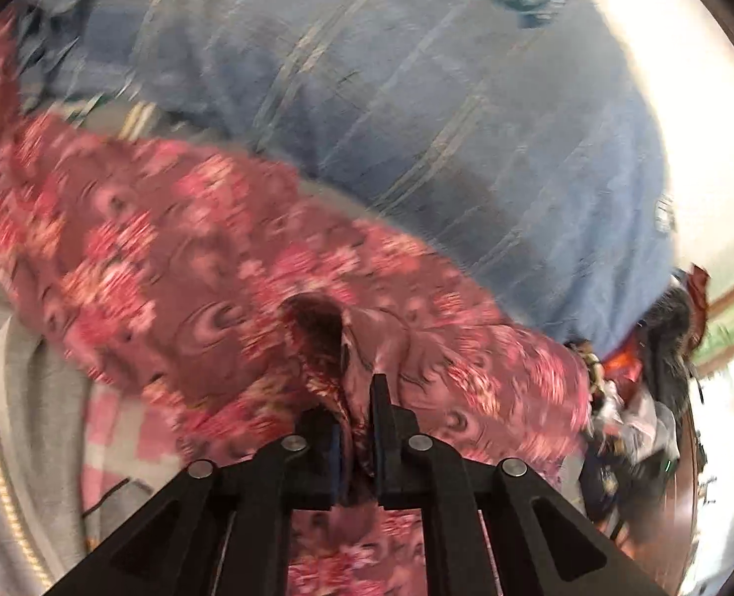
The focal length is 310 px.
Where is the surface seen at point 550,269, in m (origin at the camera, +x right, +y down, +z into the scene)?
(0.278, -0.044, 0.403)

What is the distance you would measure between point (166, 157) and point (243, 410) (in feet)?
0.54

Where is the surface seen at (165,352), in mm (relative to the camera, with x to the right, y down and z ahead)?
(-88, 23, 112)

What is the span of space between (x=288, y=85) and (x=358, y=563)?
33.1 cm

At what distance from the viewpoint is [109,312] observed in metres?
0.10

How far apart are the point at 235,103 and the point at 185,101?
47 millimetres

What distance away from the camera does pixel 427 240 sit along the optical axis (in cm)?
35.4

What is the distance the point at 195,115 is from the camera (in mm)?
201

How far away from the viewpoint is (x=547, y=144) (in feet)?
0.91

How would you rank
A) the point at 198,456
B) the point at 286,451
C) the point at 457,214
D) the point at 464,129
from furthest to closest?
the point at 457,214 > the point at 464,129 > the point at 198,456 > the point at 286,451

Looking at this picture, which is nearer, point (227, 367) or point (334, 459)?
point (334, 459)

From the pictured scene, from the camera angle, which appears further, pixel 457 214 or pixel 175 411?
pixel 457 214

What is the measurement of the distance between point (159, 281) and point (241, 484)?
0.10m

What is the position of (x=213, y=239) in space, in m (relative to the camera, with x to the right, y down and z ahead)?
(-0.081, -0.032, 0.146)

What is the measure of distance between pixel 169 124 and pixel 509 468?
301mm

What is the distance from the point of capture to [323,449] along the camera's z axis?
0.08m

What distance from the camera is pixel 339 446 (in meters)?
0.08

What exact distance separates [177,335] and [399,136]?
0.25 meters

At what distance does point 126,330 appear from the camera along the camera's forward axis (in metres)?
0.10

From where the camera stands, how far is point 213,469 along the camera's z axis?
2.46 inches

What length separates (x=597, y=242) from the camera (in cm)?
38.2

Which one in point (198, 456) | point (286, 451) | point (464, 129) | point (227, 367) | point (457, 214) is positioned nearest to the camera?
point (286, 451)

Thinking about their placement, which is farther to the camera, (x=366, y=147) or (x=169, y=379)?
(x=366, y=147)
